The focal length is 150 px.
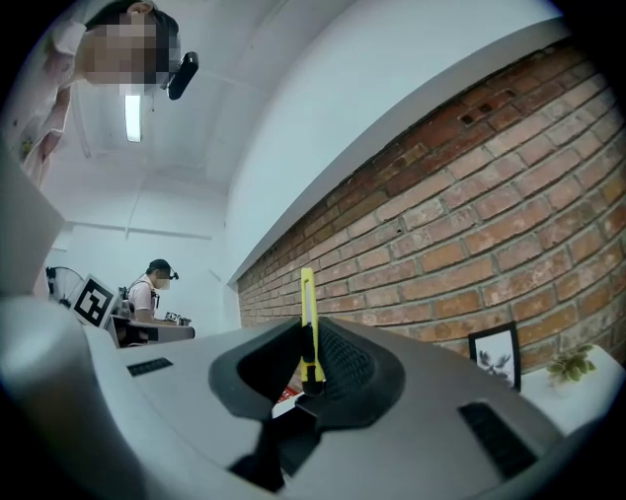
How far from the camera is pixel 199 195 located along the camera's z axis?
200.6 centimetres

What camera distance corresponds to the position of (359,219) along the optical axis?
482mm

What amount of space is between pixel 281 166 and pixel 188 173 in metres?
2.324

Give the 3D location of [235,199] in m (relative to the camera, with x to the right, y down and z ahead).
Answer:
(-0.960, -0.620, 1.657)

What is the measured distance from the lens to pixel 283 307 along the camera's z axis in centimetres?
83.8

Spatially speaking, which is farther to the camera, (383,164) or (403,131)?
(383,164)

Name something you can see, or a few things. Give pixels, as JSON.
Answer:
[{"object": "utility knife", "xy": [308, 321]}]

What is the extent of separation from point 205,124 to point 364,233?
226.4 centimetres

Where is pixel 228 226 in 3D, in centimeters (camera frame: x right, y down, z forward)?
(-116.7, -32.4, 187.4)

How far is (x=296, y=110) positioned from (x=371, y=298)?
965 mm

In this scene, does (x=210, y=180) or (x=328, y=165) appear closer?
(x=328, y=165)

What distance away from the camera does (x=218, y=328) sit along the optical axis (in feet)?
5.142

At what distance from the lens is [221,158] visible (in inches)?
70.08

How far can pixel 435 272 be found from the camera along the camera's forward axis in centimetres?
29.5

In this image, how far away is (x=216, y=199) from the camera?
2170mm

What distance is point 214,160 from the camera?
5.827 ft

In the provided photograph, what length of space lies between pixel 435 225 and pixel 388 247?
14.1cm
